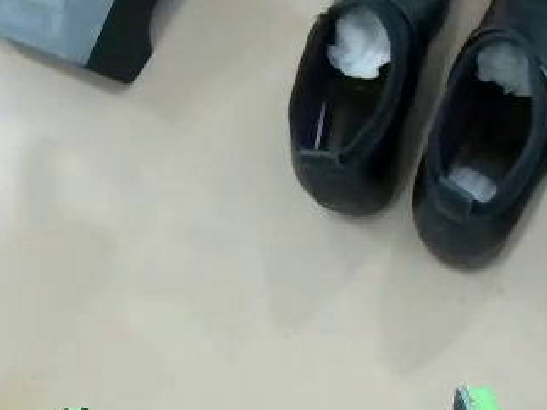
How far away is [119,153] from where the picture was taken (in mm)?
528

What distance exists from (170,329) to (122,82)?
0.787 ft

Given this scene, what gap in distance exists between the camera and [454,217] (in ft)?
1.108

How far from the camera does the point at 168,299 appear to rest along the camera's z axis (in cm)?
46.4

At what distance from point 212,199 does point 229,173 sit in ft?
0.080

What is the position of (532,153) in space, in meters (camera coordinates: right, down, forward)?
(0.151, -0.033, 0.337)

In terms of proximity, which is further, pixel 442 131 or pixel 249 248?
pixel 249 248

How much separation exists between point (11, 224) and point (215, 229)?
21.3 centimetres

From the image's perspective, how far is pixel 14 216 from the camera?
545 millimetres

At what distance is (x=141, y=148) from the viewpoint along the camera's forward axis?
0.522m

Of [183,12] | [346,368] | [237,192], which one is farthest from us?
[183,12]

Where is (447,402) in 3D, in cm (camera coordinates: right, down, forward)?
(11.5, 12.7, 37.7)

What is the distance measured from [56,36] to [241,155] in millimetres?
207

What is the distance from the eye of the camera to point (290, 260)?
1.461 ft

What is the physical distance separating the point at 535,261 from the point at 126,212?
0.324 meters

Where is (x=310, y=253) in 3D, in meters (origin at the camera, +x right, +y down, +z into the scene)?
(0.027, 0.035, 0.442)

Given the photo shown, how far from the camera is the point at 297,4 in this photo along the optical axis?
0.526 m

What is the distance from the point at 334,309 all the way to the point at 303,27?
0.243 meters

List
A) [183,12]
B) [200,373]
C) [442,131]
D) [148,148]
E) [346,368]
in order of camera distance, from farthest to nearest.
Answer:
1. [183,12]
2. [148,148]
3. [200,373]
4. [346,368]
5. [442,131]

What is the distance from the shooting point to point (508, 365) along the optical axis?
0.373 metres

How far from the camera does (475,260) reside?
389mm

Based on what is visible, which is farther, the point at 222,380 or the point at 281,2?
the point at 281,2
